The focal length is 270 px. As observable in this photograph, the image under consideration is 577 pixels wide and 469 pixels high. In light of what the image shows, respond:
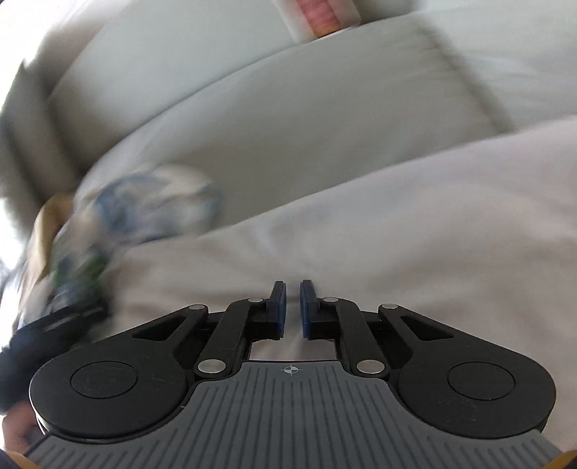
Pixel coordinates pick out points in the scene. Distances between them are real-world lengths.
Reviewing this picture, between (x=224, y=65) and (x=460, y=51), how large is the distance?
13.32 inches

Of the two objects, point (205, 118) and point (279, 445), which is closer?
point (279, 445)

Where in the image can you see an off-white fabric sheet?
(397,235)

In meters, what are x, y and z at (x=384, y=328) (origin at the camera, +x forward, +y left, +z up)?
(0.080, -0.029, -0.031)

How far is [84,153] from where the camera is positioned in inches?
20.42

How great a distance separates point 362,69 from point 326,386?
0.801 feet

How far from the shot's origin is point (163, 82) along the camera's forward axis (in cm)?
39.1

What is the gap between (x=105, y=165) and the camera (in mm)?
391

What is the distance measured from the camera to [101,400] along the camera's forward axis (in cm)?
3.8

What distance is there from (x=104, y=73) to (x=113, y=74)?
3.0 centimetres

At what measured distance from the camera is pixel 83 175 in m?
0.566

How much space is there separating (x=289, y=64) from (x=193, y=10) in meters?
0.234

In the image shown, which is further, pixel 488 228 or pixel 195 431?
pixel 488 228

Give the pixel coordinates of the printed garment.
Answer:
[152,202]

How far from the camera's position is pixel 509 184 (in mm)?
101

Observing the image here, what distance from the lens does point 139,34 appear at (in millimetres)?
325

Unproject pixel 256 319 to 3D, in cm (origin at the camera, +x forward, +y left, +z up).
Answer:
(8.9, 1.3, -3.0)

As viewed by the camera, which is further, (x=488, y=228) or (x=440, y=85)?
(x=440, y=85)

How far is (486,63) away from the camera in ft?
0.523
